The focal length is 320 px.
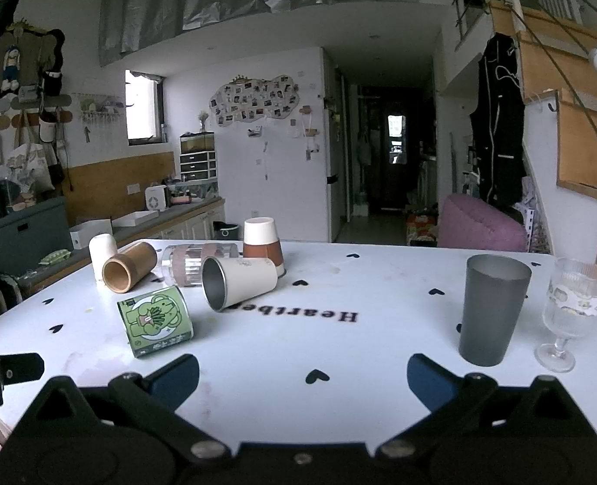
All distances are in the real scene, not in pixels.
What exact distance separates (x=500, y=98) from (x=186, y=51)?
98.33 inches

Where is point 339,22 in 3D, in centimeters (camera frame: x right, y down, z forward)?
(29.0, -165.4, 199.3)

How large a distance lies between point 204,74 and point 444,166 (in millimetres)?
2523

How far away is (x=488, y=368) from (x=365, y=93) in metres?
4.508

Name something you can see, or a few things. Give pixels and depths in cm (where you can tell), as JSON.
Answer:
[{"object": "grey tumbler", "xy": [492, 310], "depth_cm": 27.5}, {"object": "stemmed glass", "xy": [570, 312]}]

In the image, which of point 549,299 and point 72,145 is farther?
point 72,145

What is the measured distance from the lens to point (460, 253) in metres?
0.656

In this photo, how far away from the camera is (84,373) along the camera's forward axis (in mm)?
311

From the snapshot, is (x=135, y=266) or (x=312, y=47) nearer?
(x=135, y=266)

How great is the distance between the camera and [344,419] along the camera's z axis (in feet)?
0.827

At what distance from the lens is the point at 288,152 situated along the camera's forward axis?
2.960m

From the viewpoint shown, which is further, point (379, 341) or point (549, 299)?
point (379, 341)

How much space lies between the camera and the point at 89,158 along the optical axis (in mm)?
2177

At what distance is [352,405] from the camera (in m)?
0.270

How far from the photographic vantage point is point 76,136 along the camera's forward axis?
2019 mm

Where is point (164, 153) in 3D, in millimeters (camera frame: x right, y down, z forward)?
(-1419, -970, 3160)

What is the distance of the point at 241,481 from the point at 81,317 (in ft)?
1.803

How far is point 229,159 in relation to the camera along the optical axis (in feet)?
10.286
